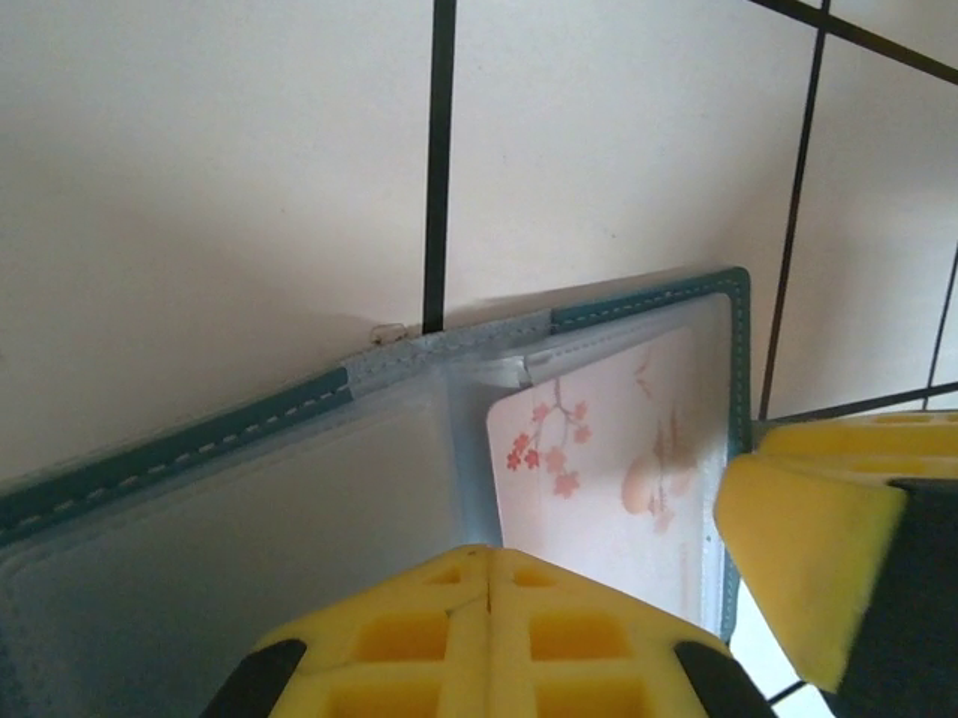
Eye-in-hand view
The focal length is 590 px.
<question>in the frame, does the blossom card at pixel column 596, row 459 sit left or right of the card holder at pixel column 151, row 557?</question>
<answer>Right</answer>
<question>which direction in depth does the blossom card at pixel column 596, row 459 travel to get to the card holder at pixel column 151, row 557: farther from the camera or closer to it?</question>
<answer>Closer</answer>
